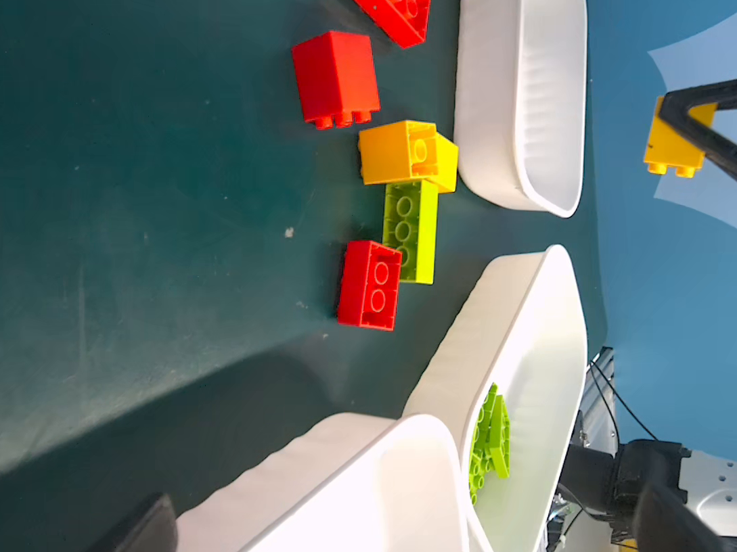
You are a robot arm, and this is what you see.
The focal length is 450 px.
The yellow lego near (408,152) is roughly 3.5 centimetres across.
